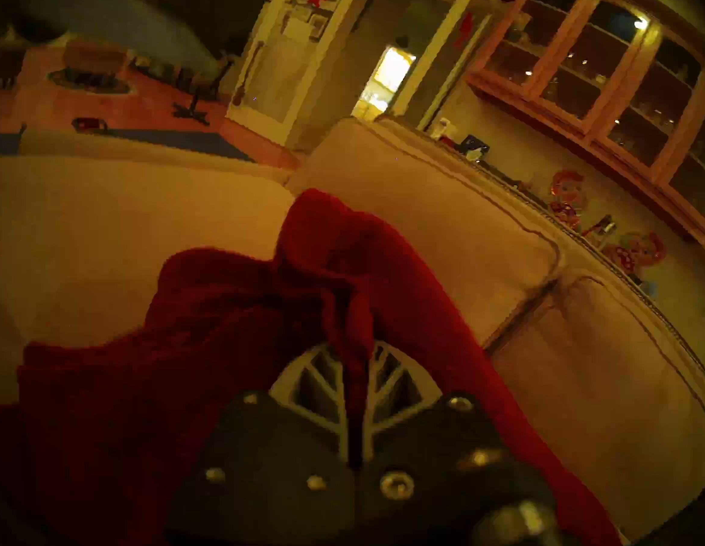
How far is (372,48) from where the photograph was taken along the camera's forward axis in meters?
3.045

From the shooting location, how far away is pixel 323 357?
0.103 m

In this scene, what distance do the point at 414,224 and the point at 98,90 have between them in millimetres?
3306

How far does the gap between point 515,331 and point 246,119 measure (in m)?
3.599

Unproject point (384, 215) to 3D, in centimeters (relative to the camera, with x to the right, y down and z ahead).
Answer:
(6.4, -11.7, 59.6)

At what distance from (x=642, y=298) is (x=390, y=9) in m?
3.646

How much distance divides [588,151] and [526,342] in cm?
157.8

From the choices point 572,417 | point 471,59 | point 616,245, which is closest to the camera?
point 572,417

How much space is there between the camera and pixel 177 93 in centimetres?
305.8

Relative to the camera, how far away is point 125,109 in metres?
2.105

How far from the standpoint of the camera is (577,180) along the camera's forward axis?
166.3 cm

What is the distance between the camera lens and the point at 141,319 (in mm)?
245

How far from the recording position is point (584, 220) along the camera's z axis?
1668 millimetres

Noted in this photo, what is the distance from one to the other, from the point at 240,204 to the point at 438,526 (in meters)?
0.522

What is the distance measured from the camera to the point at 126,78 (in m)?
2.696

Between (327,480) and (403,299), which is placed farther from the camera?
(403,299)

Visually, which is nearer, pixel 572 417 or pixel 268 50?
pixel 572 417

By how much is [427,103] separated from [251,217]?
6.881 ft

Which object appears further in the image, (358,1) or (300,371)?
(358,1)

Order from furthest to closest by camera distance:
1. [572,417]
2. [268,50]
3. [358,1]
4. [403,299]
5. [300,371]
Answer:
1. [268,50]
2. [358,1]
3. [572,417]
4. [403,299]
5. [300,371]

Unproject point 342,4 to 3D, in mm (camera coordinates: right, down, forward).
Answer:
(-106, -2727, 2549)

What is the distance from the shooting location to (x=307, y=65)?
2.902 meters

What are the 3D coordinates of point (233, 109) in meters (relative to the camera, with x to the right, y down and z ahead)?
(-1.389, -1.883, 3.168)
